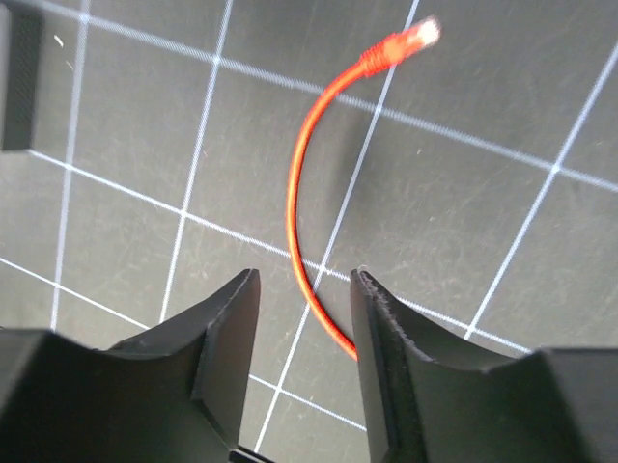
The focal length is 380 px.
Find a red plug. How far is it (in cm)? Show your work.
Location: (387, 53)
Endpoints: (362, 65), (439, 26)
Apparent size = √((439 − 362)² + (65 − 26)²) = 86 px
Physical size ≈ 4.6 cm
Distance from the camera = focal length × physical size ÷ apparent size = 380 × 4.6 ÷ 86 = 20.3 cm
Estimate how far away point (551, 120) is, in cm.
20.3
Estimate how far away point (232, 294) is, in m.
0.109
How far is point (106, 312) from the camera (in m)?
0.321
